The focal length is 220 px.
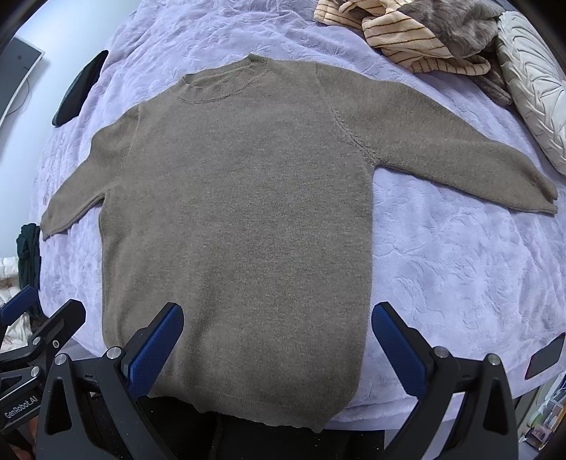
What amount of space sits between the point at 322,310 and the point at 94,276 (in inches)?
15.19

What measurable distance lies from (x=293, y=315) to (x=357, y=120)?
236 millimetres

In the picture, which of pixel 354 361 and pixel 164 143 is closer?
pixel 354 361

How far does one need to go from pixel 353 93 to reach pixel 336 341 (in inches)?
11.87

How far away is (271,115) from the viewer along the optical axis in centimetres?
27.1

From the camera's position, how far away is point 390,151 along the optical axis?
224 millimetres

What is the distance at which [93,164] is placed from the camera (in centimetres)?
31.9

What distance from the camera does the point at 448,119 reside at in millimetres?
210

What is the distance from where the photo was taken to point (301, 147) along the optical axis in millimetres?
253

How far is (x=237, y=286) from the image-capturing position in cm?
22.9

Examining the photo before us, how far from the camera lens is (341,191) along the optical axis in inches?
9.24

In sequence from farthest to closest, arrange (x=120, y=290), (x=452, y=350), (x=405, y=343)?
(x=120, y=290) > (x=452, y=350) > (x=405, y=343)

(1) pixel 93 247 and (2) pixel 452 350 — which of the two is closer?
(2) pixel 452 350

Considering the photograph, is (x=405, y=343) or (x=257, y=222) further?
(x=257, y=222)

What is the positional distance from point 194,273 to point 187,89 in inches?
11.88

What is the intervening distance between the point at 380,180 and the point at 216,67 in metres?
0.33

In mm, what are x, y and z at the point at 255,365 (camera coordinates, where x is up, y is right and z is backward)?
(-143, -28, -203)

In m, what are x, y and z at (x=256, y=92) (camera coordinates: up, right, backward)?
(0.202, -0.037, -0.279)

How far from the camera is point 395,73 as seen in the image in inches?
9.31

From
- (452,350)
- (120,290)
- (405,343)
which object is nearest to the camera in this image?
(405,343)

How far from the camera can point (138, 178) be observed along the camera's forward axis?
0.29 metres

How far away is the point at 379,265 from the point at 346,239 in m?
0.04

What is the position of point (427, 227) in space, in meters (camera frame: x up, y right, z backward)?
(0.005, 0.161, -0.210)
